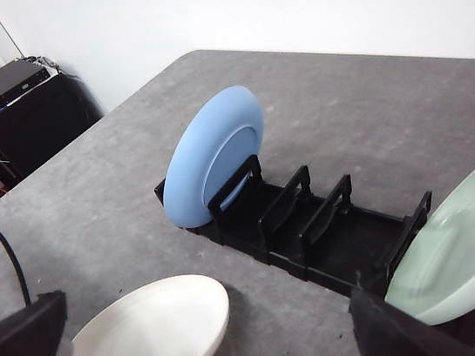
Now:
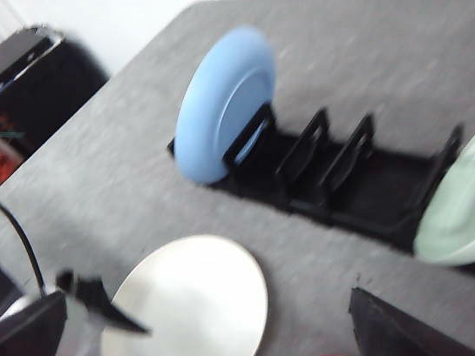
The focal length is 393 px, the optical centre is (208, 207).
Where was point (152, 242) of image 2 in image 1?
[131, 282]
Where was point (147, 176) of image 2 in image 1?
[132, 214]
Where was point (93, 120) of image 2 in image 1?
[83, 155]
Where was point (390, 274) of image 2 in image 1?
hidden
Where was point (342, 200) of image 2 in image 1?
[319, 254]
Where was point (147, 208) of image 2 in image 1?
[129, 247]
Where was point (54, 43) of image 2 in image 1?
[50, 76]
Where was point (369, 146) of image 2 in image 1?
[346, 204]
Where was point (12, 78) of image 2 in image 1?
[4, 106]
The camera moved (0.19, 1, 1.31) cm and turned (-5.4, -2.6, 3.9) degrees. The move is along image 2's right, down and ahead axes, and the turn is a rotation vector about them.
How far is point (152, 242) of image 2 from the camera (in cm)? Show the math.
Match in image 1: (131, 282)
Lens distortion: small
Corrected for the turn = (131, 282) rotated by (5.4, 2.6, -3.9) degrees = (154, 248)
Disparity in y = 248 - 242 = 6 px, too small to triangulate
Depth by eye ≈ 56.0 cm
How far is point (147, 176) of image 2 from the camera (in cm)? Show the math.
Match in image 1: (132, 214)
Lens distortion: small
Corrected for the turn = (132, 214) rotated by (5.4, 2.6, -3.9) degrees = (150, 182)
Disparity in y = 182 - 176 = 6 px, too small to triangulate
Depth by eye ≈ 66.0 cm
